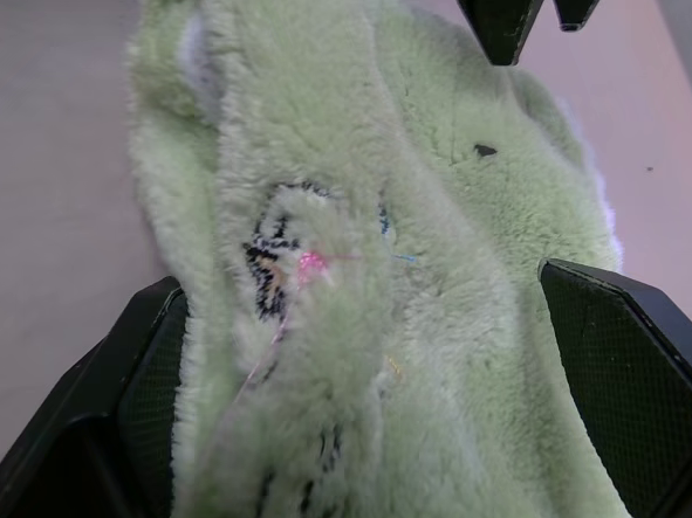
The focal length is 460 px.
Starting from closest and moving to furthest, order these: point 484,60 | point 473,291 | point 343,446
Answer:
point 343,446
point 473,291
point 484,60

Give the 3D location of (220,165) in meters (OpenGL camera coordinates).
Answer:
(-0.021, 0.016, -0.078)

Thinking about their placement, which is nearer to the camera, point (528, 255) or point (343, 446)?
point (343, 446)

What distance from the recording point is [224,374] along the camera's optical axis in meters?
0.075

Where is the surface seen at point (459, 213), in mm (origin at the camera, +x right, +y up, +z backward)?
(26, 10, -106)

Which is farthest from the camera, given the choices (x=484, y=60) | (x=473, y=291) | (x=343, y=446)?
(x=484, y=60)

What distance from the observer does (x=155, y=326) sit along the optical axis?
0.070 meters

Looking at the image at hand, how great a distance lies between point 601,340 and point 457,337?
0.086 feet

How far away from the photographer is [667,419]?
0.213 feet

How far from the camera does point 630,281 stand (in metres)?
0.084

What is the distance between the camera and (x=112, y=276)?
0.321 ft

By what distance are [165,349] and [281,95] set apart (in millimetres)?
45

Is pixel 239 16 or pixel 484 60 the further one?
pixel 484 60

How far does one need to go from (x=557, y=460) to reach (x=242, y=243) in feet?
0.251

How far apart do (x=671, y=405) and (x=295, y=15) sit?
85mm

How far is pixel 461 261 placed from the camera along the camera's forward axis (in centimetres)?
9.9

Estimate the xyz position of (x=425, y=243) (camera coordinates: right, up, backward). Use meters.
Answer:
(0.016, 0.003, -0.095)

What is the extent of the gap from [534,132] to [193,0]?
0.093 meters

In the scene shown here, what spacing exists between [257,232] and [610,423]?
6.6cm

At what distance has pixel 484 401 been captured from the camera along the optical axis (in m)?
0.096

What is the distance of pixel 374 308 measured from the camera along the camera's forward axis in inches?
3.01

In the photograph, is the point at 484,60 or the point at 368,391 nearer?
the point at 368,391

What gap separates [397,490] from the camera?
7.1 centimetres
